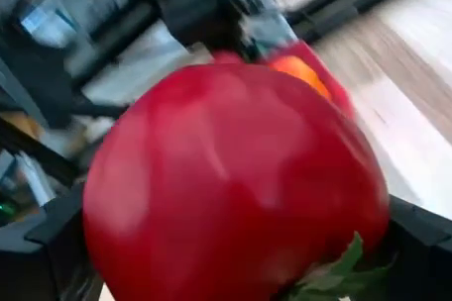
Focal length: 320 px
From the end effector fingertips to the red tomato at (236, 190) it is 5.2 cm.
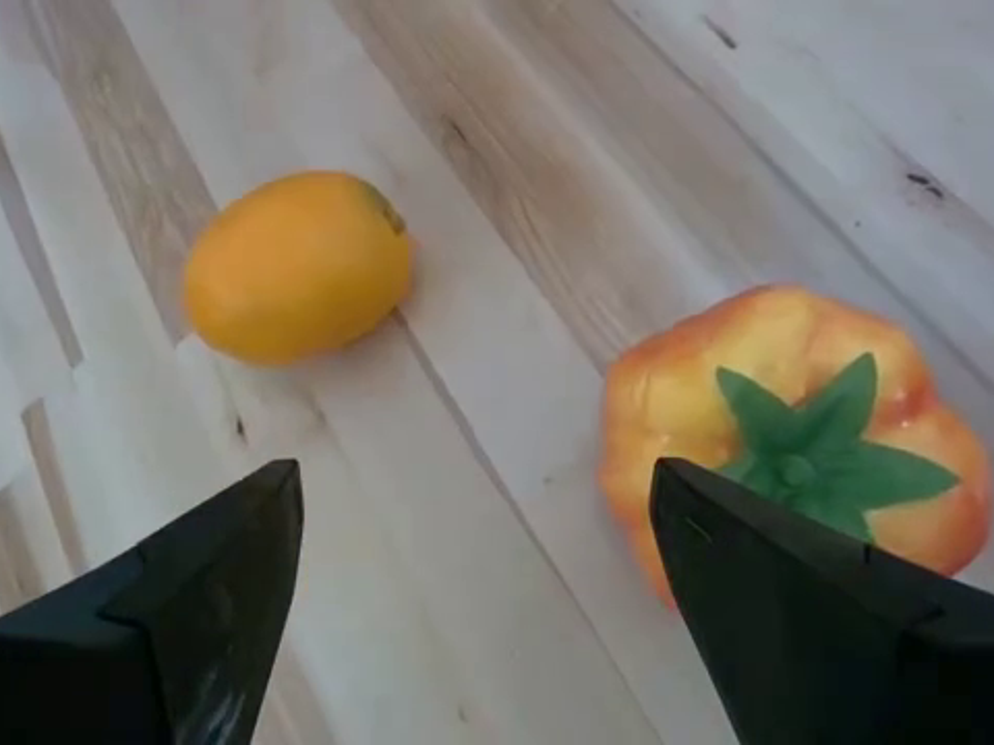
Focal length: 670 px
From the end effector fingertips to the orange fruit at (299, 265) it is 11.6 cm.
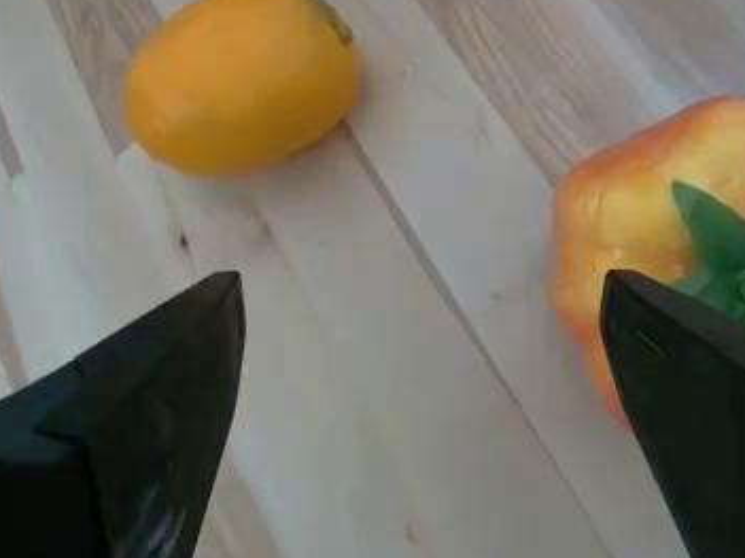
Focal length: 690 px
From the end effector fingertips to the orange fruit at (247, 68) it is 11.6 cm.
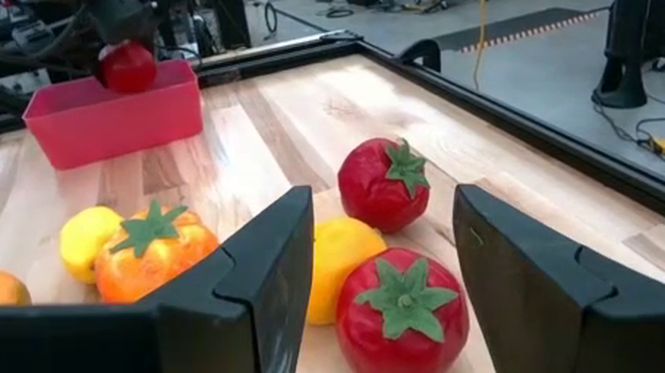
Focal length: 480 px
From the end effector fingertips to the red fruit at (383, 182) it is 22.3 cm.
